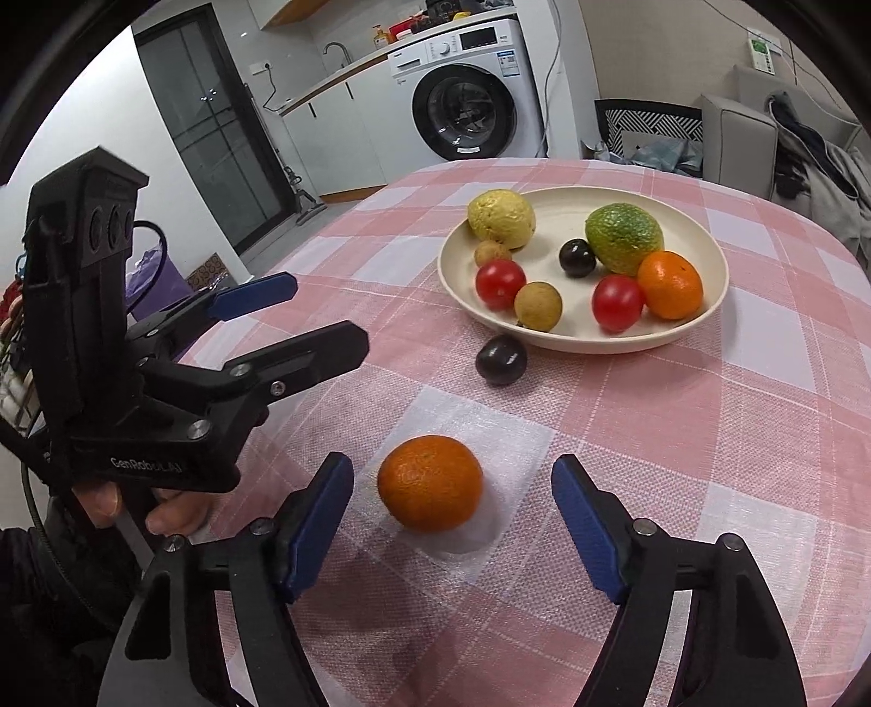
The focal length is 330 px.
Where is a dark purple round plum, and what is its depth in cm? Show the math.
Pixel: (501, 359)
Edge pixels: (483, 378), (522, 343)
Apparent size = sqrt((522 - 483)^2 + (378 - 343)^2) = 52 px
Actual size ≈ 2.5 cm
Distance = focal length * actual size / apparent size = 330 * 2.5 / 52 = 15.9 cm
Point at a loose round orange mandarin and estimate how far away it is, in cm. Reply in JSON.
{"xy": [430, 482], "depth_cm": 11.1}
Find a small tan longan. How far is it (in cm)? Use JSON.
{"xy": [491, 254], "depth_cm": 20.6}
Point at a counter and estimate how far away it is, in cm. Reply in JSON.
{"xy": [735, 434], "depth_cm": 11.3}
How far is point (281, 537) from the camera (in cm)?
6.8
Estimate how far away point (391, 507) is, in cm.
11.4
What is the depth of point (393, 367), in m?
0.198
